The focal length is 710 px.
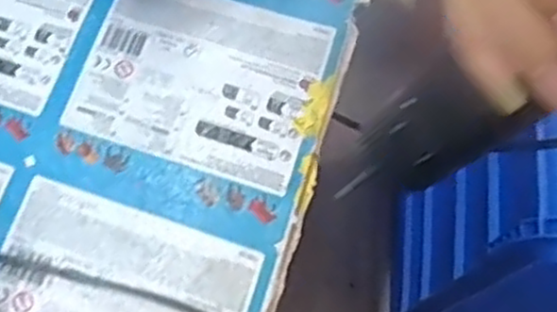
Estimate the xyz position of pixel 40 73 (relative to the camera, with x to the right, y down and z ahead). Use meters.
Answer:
(-0.139, -0.048, 0.402)

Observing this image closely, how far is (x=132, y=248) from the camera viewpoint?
0.373 metres

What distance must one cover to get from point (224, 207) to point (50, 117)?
11.2 cm

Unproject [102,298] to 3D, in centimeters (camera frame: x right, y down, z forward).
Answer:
(-9.0, 7.3, 36.4)

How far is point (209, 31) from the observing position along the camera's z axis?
1.376ft

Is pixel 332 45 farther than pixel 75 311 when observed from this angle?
Yes

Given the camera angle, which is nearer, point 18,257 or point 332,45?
point 18,257

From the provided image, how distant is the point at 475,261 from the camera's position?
69.2 cm

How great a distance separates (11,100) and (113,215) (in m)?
0.092

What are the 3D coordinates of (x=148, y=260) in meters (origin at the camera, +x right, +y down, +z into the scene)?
(-0.068, 0.055, 0.371)

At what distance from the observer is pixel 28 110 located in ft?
1.292

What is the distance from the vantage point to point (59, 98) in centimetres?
39.9

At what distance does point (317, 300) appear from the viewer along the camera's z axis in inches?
41.82

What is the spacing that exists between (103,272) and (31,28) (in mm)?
155

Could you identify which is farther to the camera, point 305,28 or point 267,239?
point 305,28

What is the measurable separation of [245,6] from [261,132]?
84 mm

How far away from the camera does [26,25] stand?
412mm

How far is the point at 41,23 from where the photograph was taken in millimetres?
413

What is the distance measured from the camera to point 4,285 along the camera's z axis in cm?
36.1

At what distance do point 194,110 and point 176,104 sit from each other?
1.1cm

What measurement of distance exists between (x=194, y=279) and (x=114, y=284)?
42 mm
